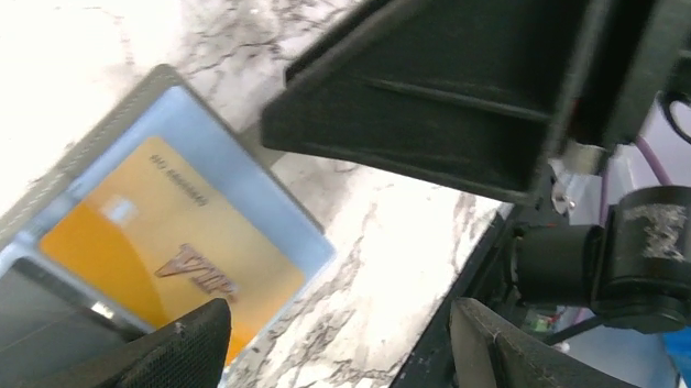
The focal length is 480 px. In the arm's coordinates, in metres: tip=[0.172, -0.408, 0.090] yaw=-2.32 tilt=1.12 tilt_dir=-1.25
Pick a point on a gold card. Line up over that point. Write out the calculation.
Gold card: at (155, 240)
Going straight down, the gripper lands at: (214, 296)
Error right in the image ≈ -0.031 m
Error up in the image ≈ 0.023 m
Image right, in the arm's axes = (cos(yaw), sin(yaw)) = (cos(-2.32), sin(-2.32)) = (-0.681, -0.732)
Image up, in the arm's axes = (-sin(yaw), cos(yaw)) = (0.732, -0.681)
Move = error right × image right + error up × image up = -0.031 × (-0.681, -0.732) + 0.023 × (0.732, -0.681) = (0.038, 0.007) m
Goal = tip + move = (0.172, -0.408) + (0.038, 0.007) = (0.210, -0.401) m
Distance to move = √(0.038² + 0.007²) = 0.039 m
Already lined up (within 0.02 m)? 0.039 ≥ 0.02, so no
